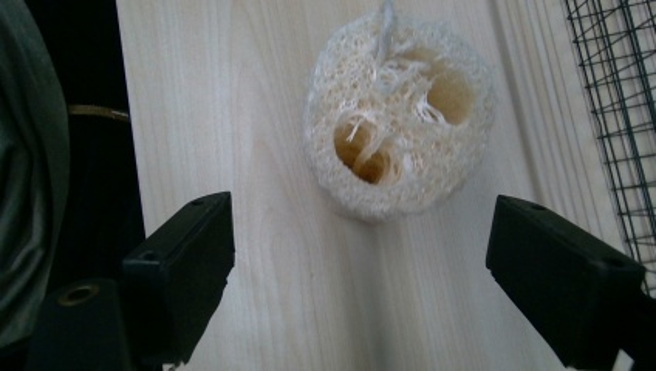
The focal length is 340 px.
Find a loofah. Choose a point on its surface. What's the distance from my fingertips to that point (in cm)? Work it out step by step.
Where the fingertips would meet: at (354, 204), depth: about 11.2 cm
Loofah: at (398, 116), depth: about 10.1 cm
Ahead = object depth - fingertip depth = 10.1 - 11.2 = -1.1 cm
Right of the fingertips: about 1.3 cm
Down from the fingertips: about -2.7 cm
Distance = sqrt(ahead^2 + right^2 + down^2) = sqrt((-1.1)^2 + 1.3^2 + (-2.7)^2) = 3.2 cm
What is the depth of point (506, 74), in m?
0.18
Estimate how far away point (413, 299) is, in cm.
17.1
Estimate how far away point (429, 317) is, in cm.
17.0
